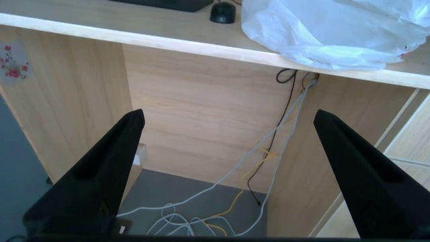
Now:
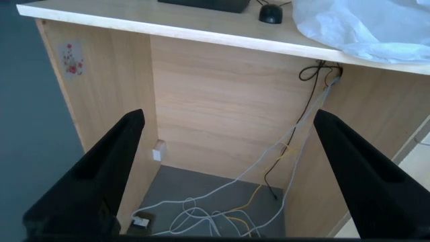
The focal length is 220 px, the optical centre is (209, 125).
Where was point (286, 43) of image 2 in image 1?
[222, 45]
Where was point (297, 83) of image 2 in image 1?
[275, 85]
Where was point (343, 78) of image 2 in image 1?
[319, 80]
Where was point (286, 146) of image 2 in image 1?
[264, 150]
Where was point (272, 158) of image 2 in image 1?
[254, 163]
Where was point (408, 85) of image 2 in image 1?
[373, 90]
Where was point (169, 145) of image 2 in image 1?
[149, 149]
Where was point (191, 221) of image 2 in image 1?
[169, 228]
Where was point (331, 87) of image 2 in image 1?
[308, 89]
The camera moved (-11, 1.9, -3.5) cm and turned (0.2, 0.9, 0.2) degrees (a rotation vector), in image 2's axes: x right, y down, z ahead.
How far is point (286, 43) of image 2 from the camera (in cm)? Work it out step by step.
Match in image 1: (222, 45)
Lens distortion: small
Without the rotation = (222, 45) rotated by (-0.2, -0.9, -0.2) degrees = (218, 46)
Disparity in x = 218 - 286 = -68 px
Pixels from centre = 218 - 209 = 9 px
Depth = (focal length * move right - pixels from centre * move ahead) / disparity = (220 * (-11) - 9 * (-3.5)) / (-68) = (-2420 - (-31.5)) / (-68) = -2388.5 / (-68) = 35.1 cm
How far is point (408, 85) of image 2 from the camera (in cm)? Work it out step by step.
Match in image 1: (373, 90)
Lens distortion: too large to triangulate
Depth by eye: about 43.7 cm
